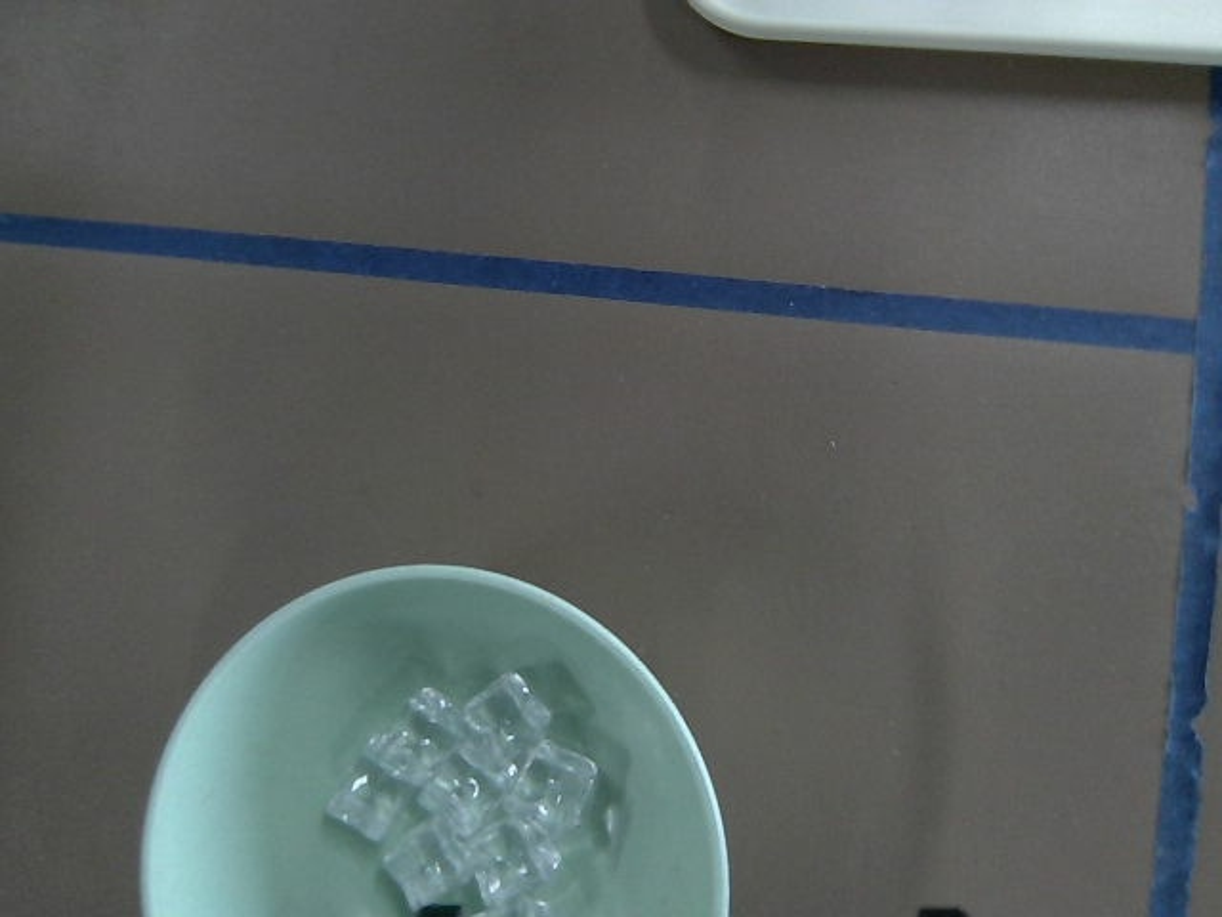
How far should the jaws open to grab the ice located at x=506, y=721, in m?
0.02

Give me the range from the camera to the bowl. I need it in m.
0.22

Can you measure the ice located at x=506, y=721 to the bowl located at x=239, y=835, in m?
0.07

